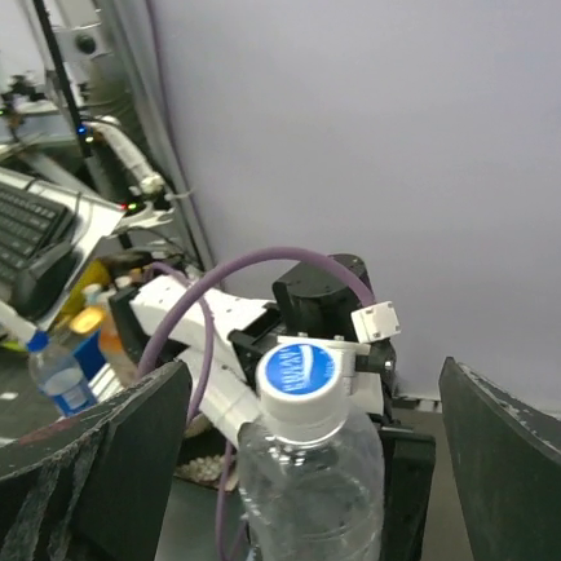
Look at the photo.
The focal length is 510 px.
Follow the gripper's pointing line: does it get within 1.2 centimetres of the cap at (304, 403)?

no

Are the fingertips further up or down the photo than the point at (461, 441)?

In the photo, the fingertips appear further up.

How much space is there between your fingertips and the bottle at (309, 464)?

Looks like 0.056 metres.

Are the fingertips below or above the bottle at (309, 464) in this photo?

The fingertips appear above the bottle at (309, 464) in the photo.

